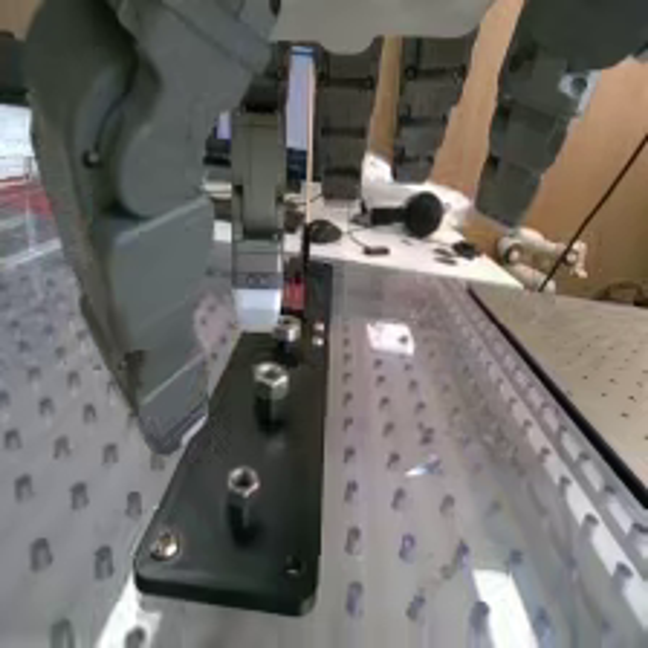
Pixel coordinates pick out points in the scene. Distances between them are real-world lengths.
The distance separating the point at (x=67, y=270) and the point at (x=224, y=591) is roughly 35.2 centimetres.
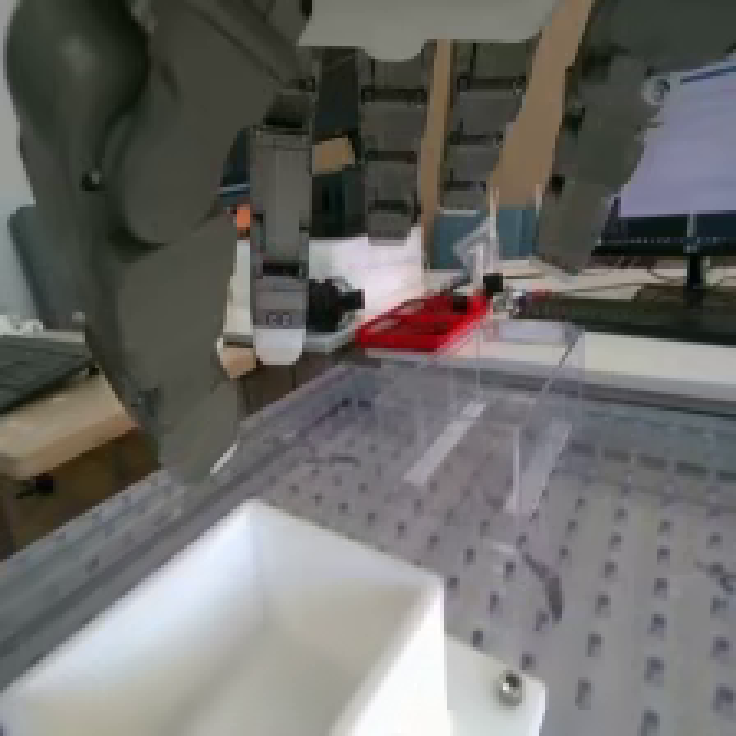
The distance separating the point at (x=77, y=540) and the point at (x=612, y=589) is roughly 35.6 centimetres.
